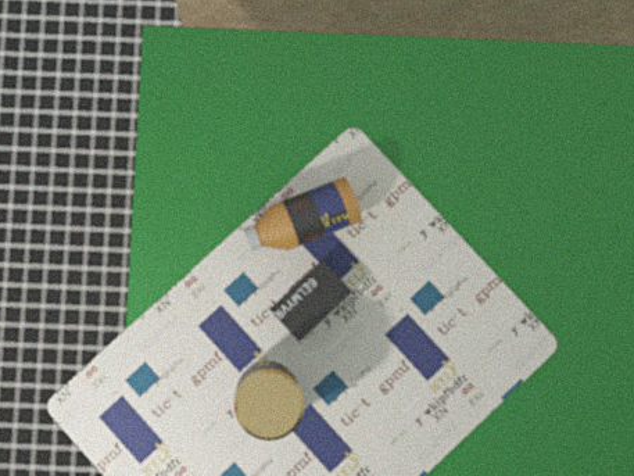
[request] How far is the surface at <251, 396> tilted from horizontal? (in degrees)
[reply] 0
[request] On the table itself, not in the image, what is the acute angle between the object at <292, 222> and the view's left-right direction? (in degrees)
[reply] 22
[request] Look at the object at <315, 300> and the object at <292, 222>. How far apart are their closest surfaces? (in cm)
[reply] 2.5
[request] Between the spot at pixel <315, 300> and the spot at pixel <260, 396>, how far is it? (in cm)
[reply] 14.3
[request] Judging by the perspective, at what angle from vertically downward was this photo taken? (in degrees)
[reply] 6
